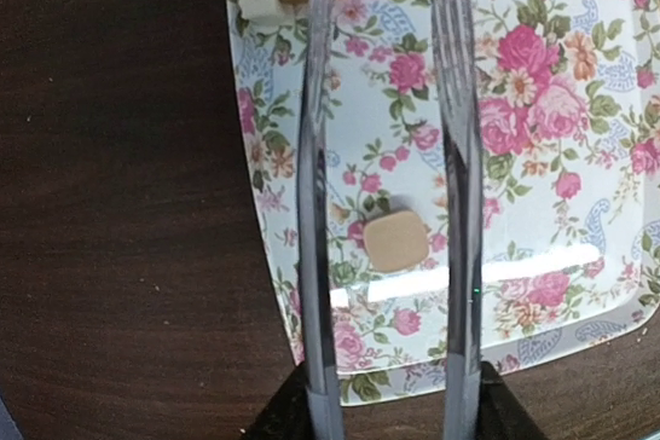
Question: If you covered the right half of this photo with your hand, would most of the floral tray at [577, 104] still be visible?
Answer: no

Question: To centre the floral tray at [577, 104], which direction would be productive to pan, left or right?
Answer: right

